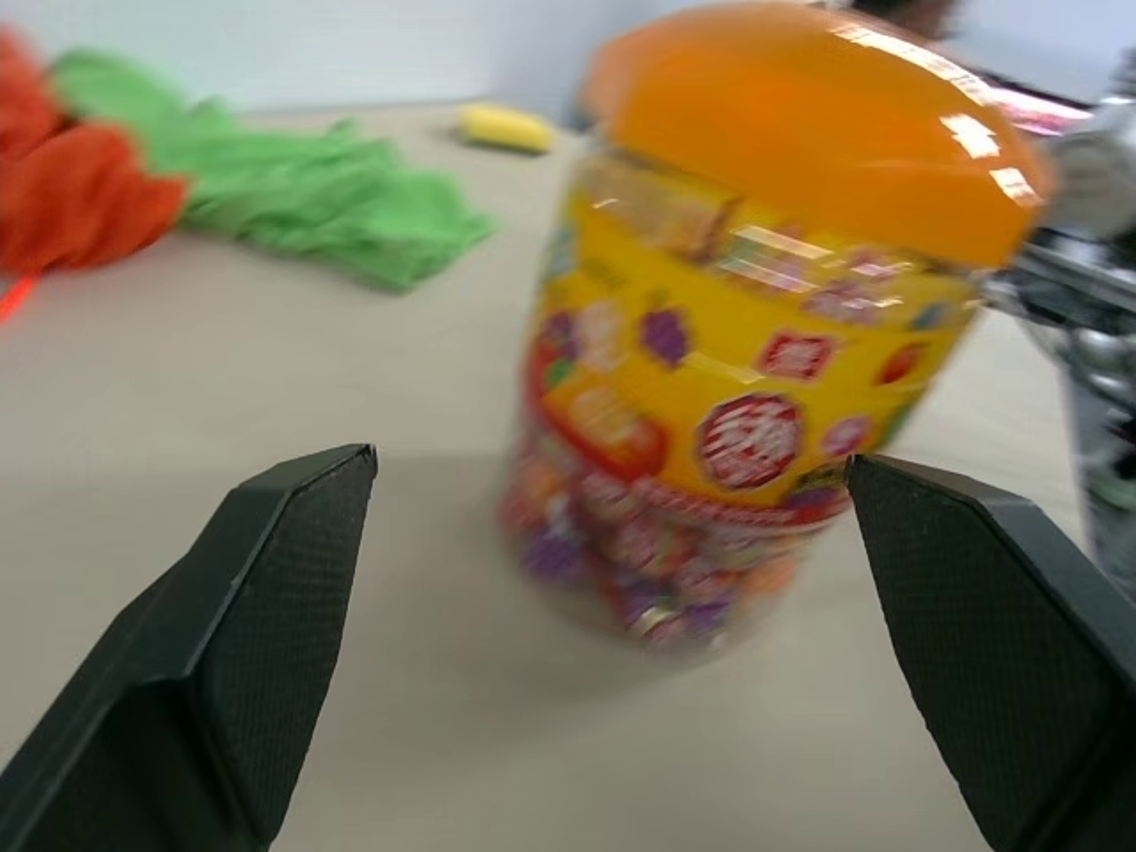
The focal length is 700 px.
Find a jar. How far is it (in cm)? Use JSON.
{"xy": [765, 318], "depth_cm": 17.9}
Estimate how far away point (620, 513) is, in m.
0.23
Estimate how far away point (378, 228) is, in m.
0.45
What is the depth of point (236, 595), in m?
0.06
